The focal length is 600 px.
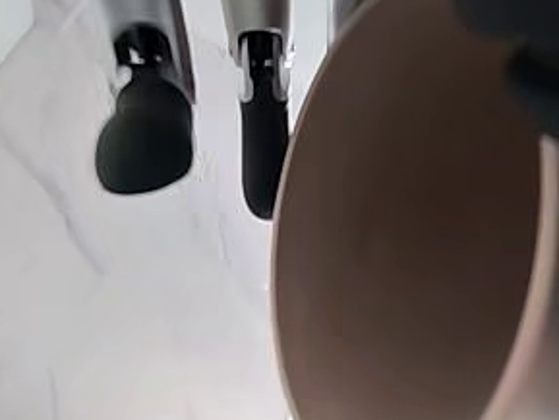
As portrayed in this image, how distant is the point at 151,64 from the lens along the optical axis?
0.13 m

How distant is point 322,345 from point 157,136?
57 mm

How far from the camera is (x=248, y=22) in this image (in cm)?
13.8

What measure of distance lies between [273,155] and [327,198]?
24 millimetres

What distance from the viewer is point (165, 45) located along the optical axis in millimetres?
129

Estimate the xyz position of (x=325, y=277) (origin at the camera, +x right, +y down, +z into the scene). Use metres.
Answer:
(0.011, 0.016, 0.140)

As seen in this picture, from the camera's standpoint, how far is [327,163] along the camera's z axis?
13.8 centimetres

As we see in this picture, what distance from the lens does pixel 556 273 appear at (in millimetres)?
65

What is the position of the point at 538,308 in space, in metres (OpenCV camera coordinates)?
(0.030, 0.011, 0.066)

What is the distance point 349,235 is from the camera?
142 millimetres

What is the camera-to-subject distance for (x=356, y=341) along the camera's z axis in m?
0.14

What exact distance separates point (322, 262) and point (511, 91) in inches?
3.12

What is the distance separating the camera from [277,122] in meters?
0.15

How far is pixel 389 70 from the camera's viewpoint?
0.12 meters

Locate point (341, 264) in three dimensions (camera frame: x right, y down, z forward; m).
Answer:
(0.015, 0.013, 0.141)
